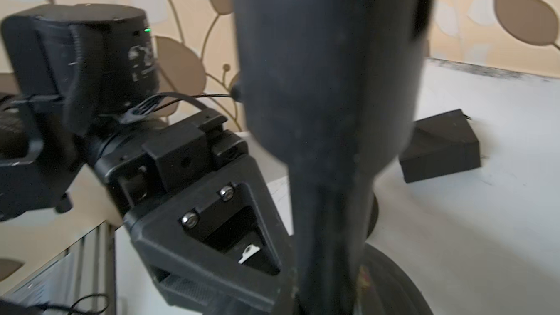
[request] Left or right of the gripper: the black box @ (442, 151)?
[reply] right
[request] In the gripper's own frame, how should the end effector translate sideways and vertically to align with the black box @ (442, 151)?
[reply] right by 6.1 inches; down by 4.0 inches
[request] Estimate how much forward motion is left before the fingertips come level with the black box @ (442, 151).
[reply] approximately 9.8 inches
